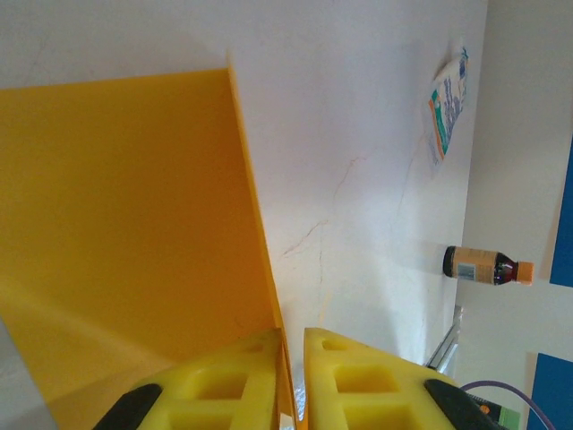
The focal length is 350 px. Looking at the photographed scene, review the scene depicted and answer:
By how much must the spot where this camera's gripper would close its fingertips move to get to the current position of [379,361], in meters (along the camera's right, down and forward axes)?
(0.017, -0.005, -0.022)

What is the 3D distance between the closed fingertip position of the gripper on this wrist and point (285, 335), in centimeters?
10.1

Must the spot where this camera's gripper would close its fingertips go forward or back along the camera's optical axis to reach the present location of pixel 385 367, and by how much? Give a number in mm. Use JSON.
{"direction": "back", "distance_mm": 23}

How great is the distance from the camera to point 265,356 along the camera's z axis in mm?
74

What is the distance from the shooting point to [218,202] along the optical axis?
0.447ft

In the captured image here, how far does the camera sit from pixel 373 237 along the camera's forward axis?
0.271m

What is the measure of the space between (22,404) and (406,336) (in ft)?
1.188

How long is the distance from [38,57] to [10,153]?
2.5 centimetres

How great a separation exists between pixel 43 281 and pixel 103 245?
0.017 meters

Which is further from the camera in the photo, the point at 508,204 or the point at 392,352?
the point at 508,204

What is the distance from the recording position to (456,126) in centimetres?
44.4

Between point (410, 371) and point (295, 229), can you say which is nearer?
point (410, 371)

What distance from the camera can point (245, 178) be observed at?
147 mm

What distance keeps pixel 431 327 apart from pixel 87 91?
49.0cm

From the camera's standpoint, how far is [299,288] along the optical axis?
0.196m

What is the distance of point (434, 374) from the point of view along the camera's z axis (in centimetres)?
6.7

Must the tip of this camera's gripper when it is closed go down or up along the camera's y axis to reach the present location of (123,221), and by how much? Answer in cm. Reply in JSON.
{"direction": "up", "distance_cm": 3.3}

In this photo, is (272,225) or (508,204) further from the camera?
(508,204)

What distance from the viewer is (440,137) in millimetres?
380

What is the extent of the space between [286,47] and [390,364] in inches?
5.56

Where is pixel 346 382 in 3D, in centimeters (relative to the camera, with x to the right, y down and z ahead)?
(1.2, 3.4, 7.1)

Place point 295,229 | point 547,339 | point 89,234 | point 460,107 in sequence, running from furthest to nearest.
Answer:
1. point 547,339
2. point 460,107
3. point 295,229
4. point 89,234

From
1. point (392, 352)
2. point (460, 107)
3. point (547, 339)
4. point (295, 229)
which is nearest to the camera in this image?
point (295, 229)

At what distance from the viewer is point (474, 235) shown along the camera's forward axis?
628mm

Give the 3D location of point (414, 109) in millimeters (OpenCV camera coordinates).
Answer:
(112, -92, 309)

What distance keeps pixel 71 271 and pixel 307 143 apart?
0.406ft

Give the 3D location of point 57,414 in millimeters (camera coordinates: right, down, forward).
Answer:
(-66, 57, 100)
